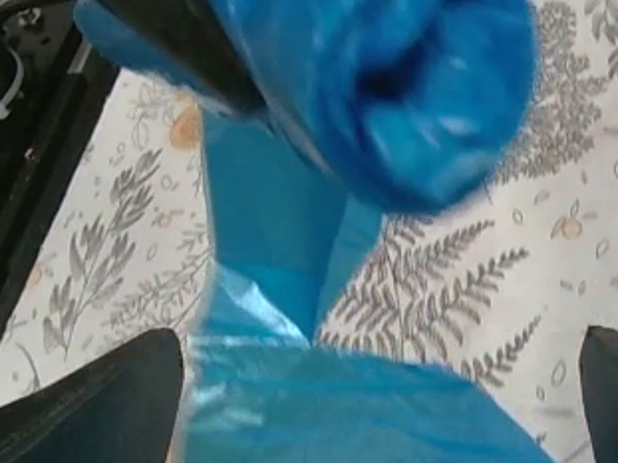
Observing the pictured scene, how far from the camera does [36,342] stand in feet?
1.128

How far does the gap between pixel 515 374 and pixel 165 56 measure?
0.713ft

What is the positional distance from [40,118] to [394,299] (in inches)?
9.79

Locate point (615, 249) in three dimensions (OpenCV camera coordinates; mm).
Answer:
(111, 6, 273)

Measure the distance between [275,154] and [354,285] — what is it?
18.9 centimetres

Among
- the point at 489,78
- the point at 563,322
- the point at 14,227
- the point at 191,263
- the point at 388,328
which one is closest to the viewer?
the point at 489,78

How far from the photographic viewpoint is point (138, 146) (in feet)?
1.307

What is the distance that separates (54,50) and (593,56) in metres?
0.303

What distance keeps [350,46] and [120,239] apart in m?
0.331

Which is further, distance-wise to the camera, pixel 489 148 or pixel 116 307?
pixel 116 307

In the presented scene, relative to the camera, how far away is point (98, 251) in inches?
14.32

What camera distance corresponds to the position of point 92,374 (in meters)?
0.119

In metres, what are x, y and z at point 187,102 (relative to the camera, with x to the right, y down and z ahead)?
(-0.060, -0.065, 0.404)

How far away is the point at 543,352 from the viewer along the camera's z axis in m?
0.260

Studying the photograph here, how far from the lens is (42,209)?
1.320ft

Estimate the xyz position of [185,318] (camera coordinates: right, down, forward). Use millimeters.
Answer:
(-49, 36, 323)

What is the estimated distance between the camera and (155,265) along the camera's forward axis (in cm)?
34.6

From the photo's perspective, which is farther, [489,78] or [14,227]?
[14,227]

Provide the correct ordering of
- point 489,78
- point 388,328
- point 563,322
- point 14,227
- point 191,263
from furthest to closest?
point 14,227
point 191,263
point 388,328
point 563,322
point 489,78

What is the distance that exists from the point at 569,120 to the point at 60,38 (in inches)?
11.98

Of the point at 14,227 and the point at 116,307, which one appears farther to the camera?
the point at 14,227

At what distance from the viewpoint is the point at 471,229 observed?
299mm

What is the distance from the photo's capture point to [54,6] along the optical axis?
0.495m
